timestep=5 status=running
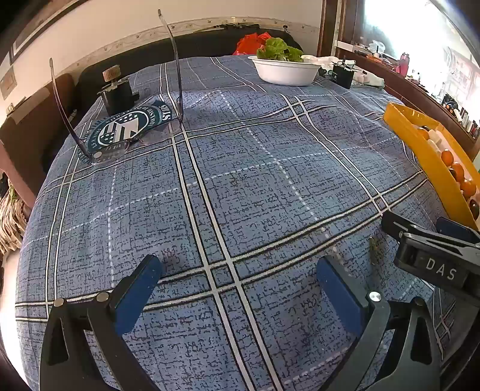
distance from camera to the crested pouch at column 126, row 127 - 22 cm.
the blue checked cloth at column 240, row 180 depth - 15 cm.
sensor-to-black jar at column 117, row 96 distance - 23 cm.
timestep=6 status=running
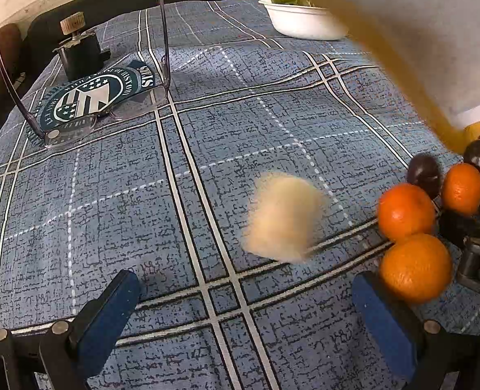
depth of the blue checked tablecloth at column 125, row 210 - 14 cm.
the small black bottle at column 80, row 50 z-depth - 24 cm.
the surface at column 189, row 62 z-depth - 24 cm.
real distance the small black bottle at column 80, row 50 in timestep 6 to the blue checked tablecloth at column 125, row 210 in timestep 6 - 26 cm.
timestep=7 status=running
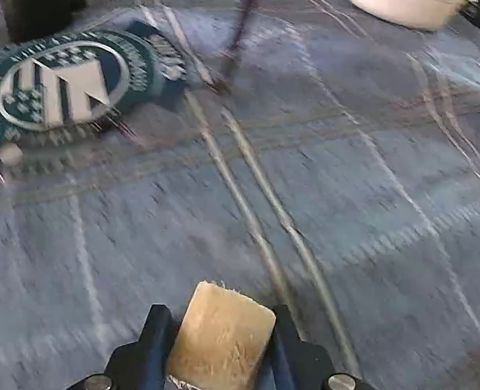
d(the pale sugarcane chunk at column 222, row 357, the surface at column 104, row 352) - 5 cm.
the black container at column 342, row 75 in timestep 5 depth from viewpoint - 32 cm.
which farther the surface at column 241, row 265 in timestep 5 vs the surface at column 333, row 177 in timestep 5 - The surface at column 333, row 177 in timestep 5.
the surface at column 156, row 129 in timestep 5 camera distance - 21 cm.
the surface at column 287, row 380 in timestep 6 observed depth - 8 cm.
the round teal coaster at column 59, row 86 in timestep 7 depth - 19 cm.
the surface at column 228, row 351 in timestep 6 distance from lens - 9 cm.
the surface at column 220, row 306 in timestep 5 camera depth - 10 cm.
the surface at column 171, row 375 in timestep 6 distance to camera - 9 cm.
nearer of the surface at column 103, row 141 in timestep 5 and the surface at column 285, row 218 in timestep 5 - The surface at column 285, row 218 in timestep 5.
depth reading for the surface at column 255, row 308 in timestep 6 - 10 cm.
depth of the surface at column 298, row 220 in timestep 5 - 13 cm.
